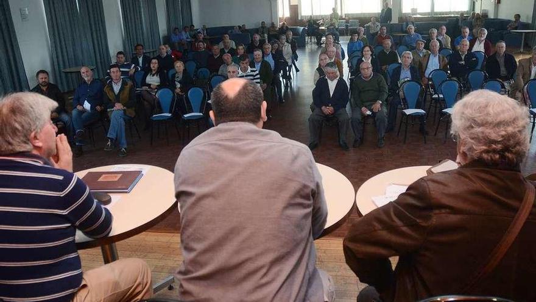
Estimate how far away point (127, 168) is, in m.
2.645
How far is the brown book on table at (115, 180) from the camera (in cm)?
238.5
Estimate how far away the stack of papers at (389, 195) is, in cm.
210.5
